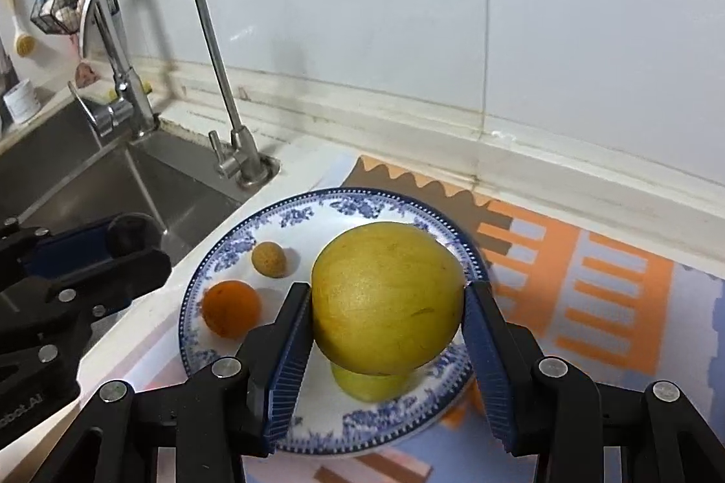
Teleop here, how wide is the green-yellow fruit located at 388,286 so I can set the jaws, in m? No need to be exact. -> 0.04 m.
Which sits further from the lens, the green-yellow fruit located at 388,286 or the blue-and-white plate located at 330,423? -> The blue-and-white plate.
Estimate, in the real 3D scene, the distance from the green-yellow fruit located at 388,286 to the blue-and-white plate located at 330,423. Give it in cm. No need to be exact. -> 14 cm.
